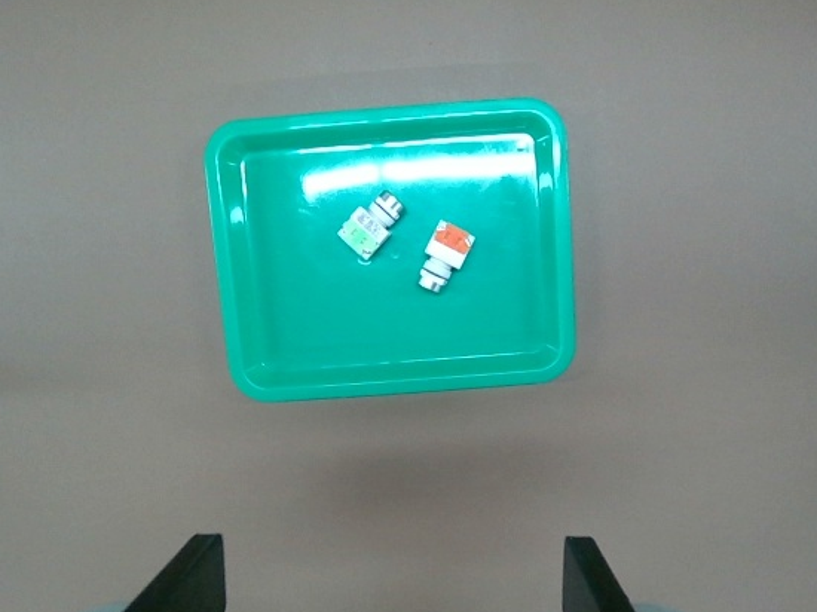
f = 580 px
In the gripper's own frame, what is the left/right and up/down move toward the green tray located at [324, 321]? 9.8cm to the left, 3.6cm up
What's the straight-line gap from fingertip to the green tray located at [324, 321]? About 42.6cm
